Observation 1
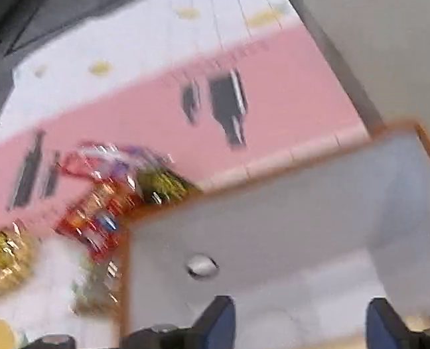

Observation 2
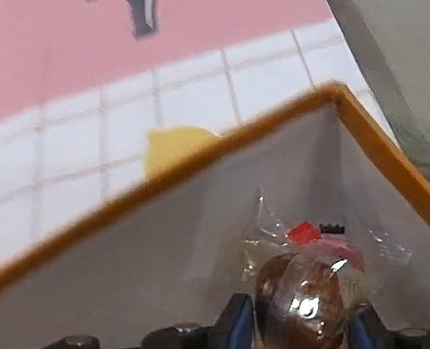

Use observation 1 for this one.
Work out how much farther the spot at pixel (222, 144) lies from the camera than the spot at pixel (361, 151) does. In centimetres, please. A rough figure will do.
about 25 centimeters
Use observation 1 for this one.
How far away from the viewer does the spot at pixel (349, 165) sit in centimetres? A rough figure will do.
about 29 centimeters
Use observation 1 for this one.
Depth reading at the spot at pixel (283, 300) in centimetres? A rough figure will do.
about 36 centimeters
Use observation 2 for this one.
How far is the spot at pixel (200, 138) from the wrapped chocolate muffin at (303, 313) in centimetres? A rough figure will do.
about 17 centimeters
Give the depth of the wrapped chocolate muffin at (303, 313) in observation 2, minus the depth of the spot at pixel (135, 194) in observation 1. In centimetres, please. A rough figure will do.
-36 centimeters
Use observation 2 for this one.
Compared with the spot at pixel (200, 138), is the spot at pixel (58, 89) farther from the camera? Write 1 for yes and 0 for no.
1
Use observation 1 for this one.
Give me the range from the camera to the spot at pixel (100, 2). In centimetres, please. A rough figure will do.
about 264 centimeters
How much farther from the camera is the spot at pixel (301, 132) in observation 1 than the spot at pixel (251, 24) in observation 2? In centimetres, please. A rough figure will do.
18 centimeters
